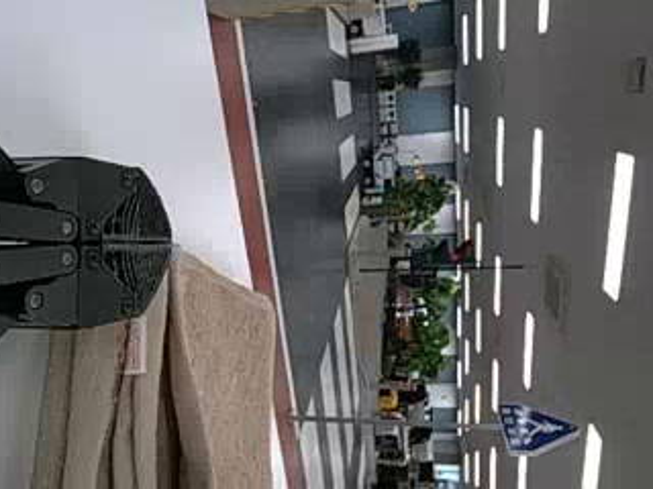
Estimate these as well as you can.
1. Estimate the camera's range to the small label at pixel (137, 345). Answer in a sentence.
From the look of it, the small label at pixel (137, 345) is 0.22 m from the camera.
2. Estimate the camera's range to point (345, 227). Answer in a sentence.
From the look of it, point (345, 227) is 6.70 m from the camera.
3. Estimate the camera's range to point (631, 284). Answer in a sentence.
From the look of it, point (631, 284) is 3.53 m from the camera.
